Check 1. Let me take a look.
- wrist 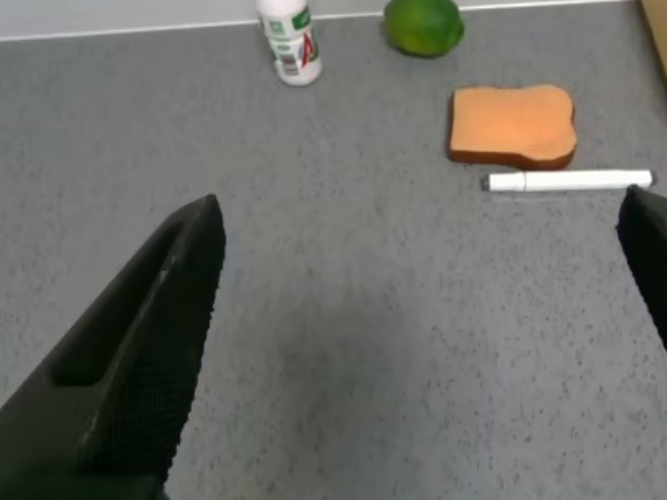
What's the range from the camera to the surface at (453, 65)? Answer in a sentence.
The estimated depth of the surface at (453, 65) from the camera is 56.0cm.
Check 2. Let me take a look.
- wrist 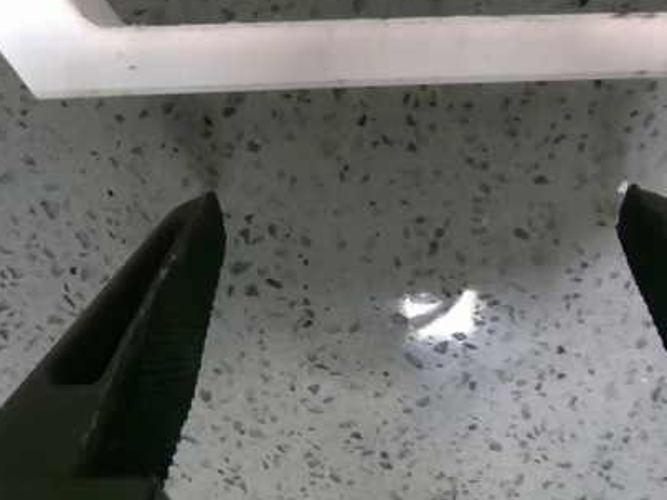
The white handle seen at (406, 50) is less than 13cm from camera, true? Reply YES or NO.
YES
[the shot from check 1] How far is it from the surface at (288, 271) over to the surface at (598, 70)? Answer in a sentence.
A string stretched from the surface at (288, 271) to the surface at (598, 70) would measure 37.9cm.
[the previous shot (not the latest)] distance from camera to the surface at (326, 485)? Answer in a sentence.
The photo places the surface at (326, 485) at a depth of 38.8cm.
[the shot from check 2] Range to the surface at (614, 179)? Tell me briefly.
Measured from the camera, the surface at (614, 179) is 12.7cm away.
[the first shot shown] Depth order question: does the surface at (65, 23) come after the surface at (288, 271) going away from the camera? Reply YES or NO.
YES
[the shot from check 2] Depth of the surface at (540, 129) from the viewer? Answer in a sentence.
The z-distance from the camera to the surface at (540, 129) is 12.4cm.
